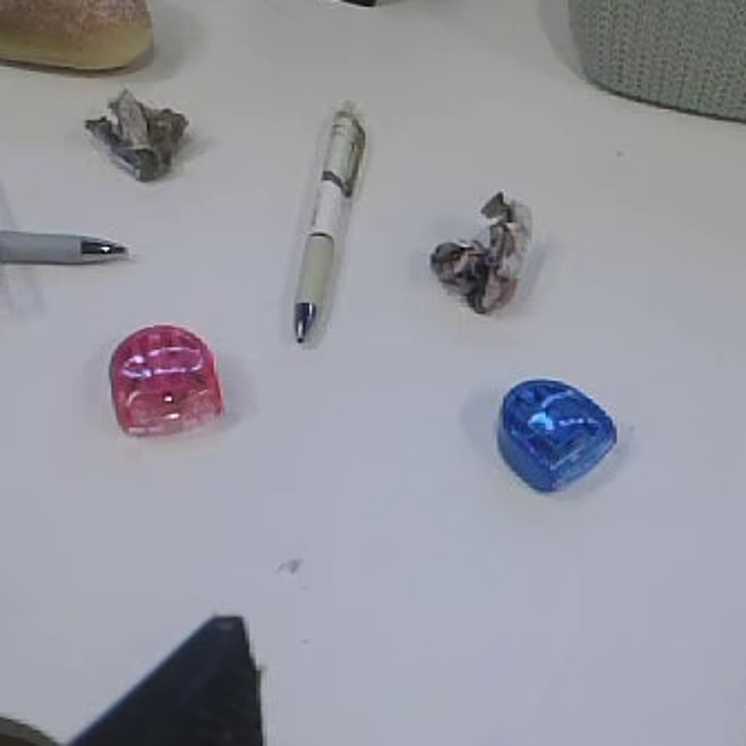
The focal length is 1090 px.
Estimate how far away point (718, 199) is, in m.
0.501
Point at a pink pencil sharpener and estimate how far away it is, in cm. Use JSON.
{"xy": [165, 388], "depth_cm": 38.9}
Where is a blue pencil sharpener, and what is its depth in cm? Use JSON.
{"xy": [557, 433], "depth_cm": 39.0}
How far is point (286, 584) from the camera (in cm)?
36.4
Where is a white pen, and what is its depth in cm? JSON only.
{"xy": [348, 139], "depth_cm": 49.5}
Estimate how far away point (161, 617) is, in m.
0.354
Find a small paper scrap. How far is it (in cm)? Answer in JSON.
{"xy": [477, 268], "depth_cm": 43.7}
